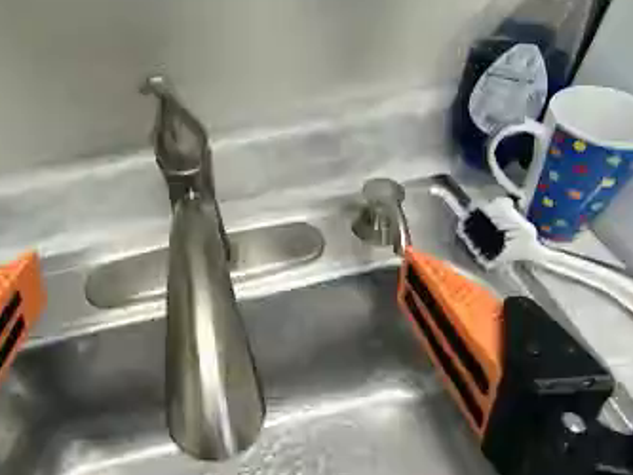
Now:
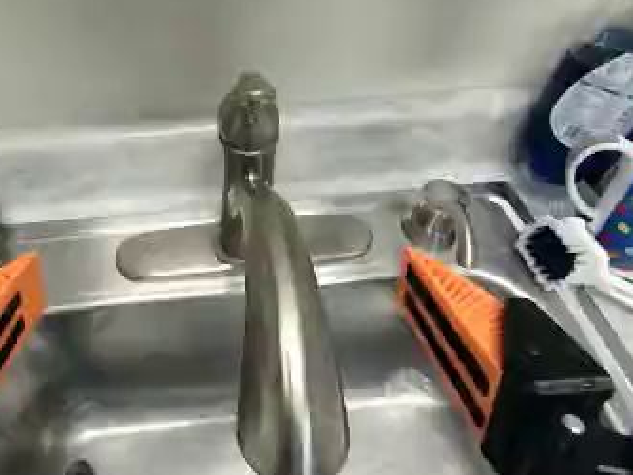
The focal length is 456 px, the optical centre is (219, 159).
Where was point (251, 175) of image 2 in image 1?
[192, 194]
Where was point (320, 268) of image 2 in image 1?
[276, 275]
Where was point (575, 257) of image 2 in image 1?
[504, 234]
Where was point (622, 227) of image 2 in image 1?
[546, 201]
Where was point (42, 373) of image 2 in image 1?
[27, 414]
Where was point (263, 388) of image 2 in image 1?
[180, 370]
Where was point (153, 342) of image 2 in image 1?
[128, 368]
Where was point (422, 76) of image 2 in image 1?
[350, 87]
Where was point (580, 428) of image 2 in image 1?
on the gripper
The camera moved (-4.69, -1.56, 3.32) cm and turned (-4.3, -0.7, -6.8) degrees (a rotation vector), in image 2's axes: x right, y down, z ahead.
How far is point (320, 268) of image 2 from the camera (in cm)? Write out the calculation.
Same point in image 1: (276, 275)
Lens distortion: small
With the camera's turn undone = (276, 275) rotated by (4.3, 0.7, 6.8) degrees = (269, 246)
Disparity in x = 269 - 320 = -51 px
Pixels from centre = 269 - 219 = 50 px
Depth = (focal length * move right - pixels from centre * move ahead) / disparity = (456 * (-4.69) - 50 * 3.32) / (-51) = (-2138.64 - 166) / (-51) = -2304.64 / (-51) = 45.2 cm
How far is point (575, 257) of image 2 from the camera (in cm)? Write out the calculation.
Same point in image 1: (504, 234)
Lens distortion: small
With the camera's turn undone = (504, 234) rotated by (4.3, 0.7, 6.8) degrees = (499, 233)
Disparity in x = 499 - 575 = -76 px
Pixels from centre = 499 - 219 = 280 px
Depth = (focal length * move right - pixels from centre * move ahead) / disparity = (456 * (-4.69) - 280 * 3.32) / (-76) = (-2138.64 - 929.6) / (-76) = -3068.24 / (-76) = 40.4 cm
